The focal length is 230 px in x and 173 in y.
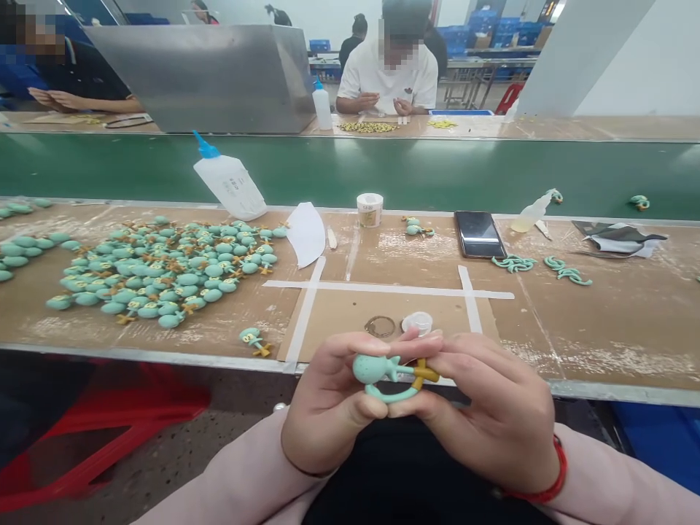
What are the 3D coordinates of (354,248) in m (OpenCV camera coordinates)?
(0.010, -0.036, 0.445)

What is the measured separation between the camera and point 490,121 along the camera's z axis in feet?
3.175

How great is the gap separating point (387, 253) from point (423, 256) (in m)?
0.067

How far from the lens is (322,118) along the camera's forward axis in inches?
36.97

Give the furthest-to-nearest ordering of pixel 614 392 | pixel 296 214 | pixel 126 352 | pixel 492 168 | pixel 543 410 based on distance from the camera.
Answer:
pixel 492 168 > pixel 296 214 > pixel 126 352 > pixel 614 392 > pixel 543 410

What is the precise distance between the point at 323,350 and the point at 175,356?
0.958 ft

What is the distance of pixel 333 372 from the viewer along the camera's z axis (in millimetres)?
153

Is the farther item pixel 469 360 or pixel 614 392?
pixel 614 392

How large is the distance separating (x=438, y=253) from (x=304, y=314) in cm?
27.2

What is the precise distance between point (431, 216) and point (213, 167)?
1.410 feet

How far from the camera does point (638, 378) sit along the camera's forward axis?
254mm

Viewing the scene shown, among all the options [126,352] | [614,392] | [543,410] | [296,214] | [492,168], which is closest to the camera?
[543,410]

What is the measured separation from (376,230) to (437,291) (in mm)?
211

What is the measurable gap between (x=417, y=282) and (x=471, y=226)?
0.213 metres

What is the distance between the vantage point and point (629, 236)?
0.387 meters

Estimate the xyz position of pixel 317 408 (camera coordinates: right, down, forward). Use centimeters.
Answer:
(-2.0, 12.4, 15.0)

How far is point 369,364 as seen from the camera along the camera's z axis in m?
0.134

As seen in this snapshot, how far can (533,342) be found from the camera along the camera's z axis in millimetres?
295

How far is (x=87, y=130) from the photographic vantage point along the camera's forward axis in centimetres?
110.9

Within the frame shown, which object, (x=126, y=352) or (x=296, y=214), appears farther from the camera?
(x=296, y=214)

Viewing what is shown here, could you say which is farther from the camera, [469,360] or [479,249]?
[479,249]

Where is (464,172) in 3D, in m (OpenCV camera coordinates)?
(0.935, -0.970, 1.803)

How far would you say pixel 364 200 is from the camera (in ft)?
1.421
